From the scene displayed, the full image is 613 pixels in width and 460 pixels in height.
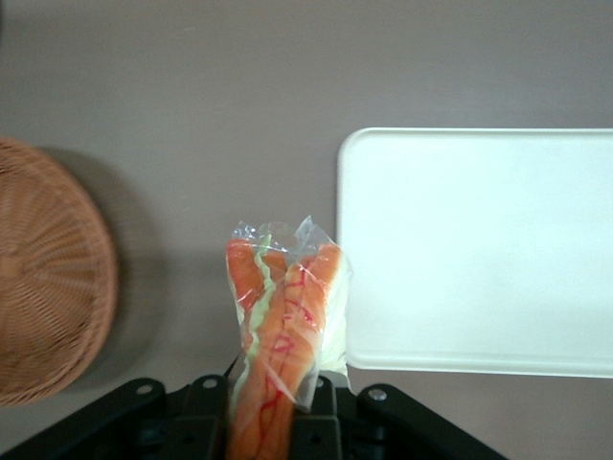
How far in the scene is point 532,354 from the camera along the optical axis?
0.41 metres

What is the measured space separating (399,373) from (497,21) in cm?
39.3

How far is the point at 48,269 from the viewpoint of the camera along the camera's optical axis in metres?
0.42

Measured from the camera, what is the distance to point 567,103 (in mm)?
384

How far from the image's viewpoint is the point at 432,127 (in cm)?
39.5

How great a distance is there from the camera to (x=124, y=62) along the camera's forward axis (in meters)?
0.41

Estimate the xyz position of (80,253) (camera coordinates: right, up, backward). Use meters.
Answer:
(-0.259, -0.021, -0.419)

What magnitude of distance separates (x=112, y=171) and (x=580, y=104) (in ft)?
1.68

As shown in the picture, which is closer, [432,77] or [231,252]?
[231,252]

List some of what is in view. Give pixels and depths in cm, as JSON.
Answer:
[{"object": "sandwich", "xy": [282, 327], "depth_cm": 12.6}]

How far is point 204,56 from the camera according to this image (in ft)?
1.33

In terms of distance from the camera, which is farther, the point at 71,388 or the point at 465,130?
the point at 71,388

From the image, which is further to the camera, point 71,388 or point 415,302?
point 71,388

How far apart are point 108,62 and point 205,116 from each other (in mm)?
125

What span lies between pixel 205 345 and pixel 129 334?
0.305 ft

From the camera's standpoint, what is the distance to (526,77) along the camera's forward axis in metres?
0.38

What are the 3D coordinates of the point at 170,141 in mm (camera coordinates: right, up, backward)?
(-156, 106, -418)

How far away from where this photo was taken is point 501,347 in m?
0.41
